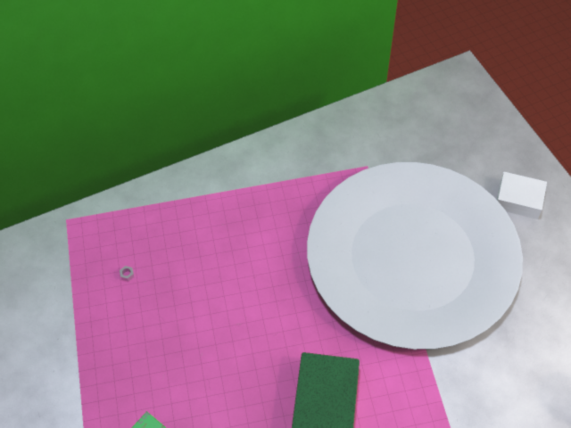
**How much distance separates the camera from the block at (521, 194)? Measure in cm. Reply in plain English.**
Estimated at 110.7 cm.

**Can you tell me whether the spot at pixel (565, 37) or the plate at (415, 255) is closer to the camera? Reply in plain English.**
It looks like the plate at (415, 255) is nearer.

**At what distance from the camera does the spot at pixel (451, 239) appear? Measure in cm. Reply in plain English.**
Its depth is about 109.2 cm.

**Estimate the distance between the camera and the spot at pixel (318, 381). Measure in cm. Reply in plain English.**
97.0 cm.

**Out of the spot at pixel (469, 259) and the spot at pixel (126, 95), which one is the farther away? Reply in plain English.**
the spot at pixel (126, 95)

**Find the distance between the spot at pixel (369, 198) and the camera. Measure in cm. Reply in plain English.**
It's about 112.0 cm away.

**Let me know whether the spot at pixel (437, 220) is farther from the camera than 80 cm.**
yep

